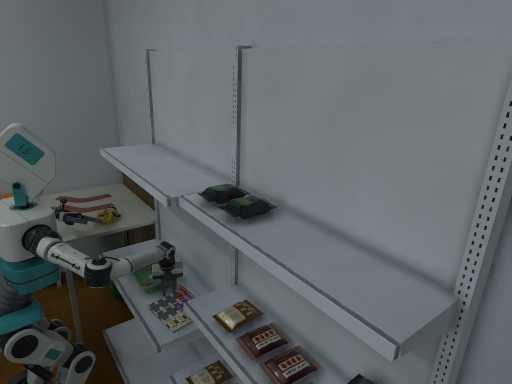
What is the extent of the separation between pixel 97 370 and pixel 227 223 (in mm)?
1693

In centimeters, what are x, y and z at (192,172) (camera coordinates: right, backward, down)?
(-28.7, -158.2, -8.8)

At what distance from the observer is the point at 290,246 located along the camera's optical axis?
96.0cm

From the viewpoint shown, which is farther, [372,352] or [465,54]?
[372,352]

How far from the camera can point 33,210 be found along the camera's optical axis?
1.45m

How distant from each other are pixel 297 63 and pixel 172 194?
2.113 ft

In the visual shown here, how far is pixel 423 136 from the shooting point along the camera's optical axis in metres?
0.78

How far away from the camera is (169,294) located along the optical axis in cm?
174.5

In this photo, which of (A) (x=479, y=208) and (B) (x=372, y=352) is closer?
(A) (x=479, y=208)

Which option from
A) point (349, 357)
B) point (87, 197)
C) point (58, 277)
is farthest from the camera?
point (87, 197)

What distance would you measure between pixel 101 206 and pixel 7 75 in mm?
1060

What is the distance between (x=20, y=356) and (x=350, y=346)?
4.342 feet

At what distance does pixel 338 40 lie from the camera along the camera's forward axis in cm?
99.5

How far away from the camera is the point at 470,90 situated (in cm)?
68.8

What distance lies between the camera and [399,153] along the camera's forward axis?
83.3 centimetres

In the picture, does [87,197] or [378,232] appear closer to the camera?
[378,232]

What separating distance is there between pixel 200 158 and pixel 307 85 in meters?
0.77

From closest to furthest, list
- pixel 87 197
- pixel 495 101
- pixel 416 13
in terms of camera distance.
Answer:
1. pixel 495 101
2. pixel 416 13
3. pixel 87 197

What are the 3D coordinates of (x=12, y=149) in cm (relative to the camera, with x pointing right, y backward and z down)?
(-95.5, -137.0, -16.7)

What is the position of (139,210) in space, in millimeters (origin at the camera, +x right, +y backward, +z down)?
(-819, -2457, 130)

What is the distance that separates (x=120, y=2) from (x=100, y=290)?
7.152ft

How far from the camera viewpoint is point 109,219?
7.297 ft

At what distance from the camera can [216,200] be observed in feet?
3.90
